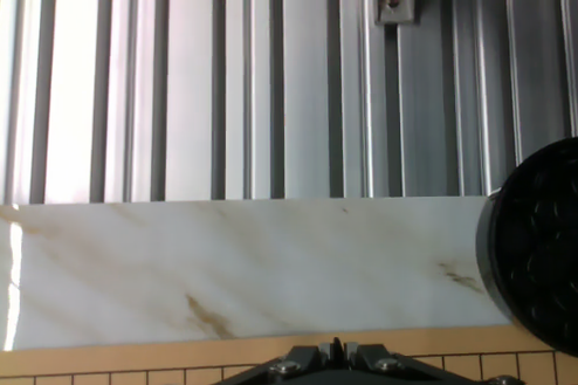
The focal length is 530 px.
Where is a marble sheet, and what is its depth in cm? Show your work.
Position in the image: (184, 270)
Edges: (232, 201), (238, 336)
Apparent size = √((238 - 232)² + (336 - 201)²) = 135 px
Real size ≈ 8.8 cm
Distance from the camera = focal length × real size / apparent size = 530 × 8.8 / 135 = 34.5 cm
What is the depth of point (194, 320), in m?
0.34
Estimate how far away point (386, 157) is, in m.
0.36
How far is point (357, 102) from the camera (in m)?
0.36
